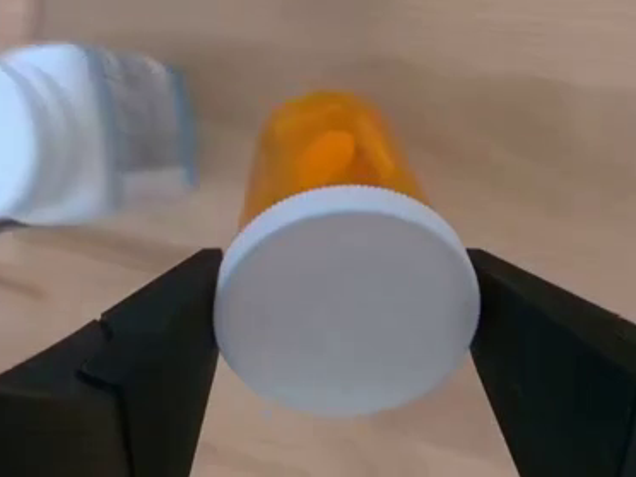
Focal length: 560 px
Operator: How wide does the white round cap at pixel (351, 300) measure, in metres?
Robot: Roughly 0.043 metres.
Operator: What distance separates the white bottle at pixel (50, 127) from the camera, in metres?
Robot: Its depth is about 0.131 metres.
